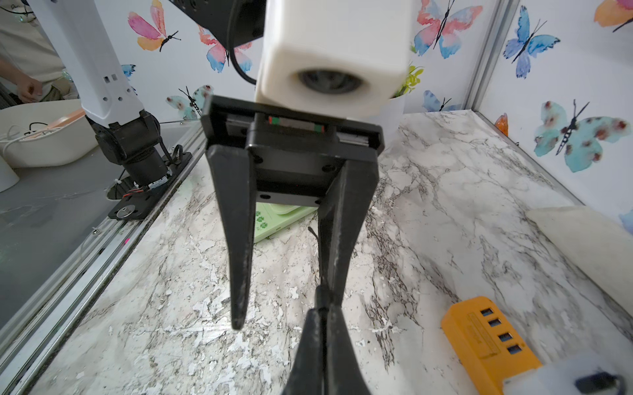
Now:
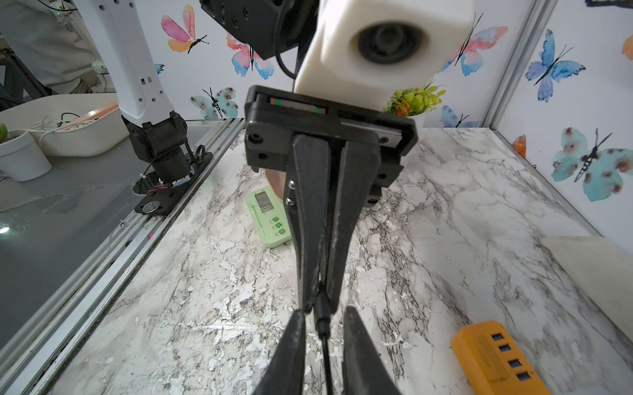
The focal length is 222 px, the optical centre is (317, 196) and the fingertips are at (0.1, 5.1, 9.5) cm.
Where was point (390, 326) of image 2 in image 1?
[378, 312]
